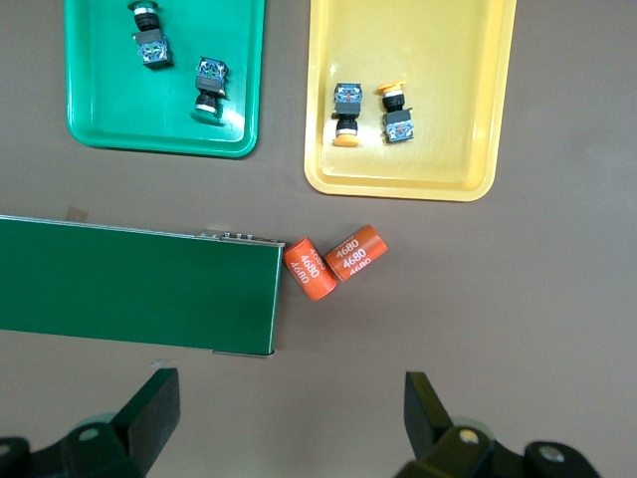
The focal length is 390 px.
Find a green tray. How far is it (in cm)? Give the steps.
Position in the image: (124, 105)
Edges: (67, 79), (259, 79)
Span in pixels = 259 − 67 = 192 px
Actual span ≈ 25.2 cm
Depth = focal length × actual span / span in pixels = 390 × 25.2 / 192 = 51.2 cm
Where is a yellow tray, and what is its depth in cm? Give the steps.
Position in the image: (448, 47)
Edges: (308, 91), (503, 101)
Span in pixels = √((503 − 308)² + (101 − 91)²) = 195 px
Actual span ≈ 26.4 cm
Depth = focal length × actual span / span in pixels = 390 × 26.4 / 195 = 52.8 cm
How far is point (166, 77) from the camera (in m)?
0.53
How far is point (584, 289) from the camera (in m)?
0.59
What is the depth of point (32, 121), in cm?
53.1
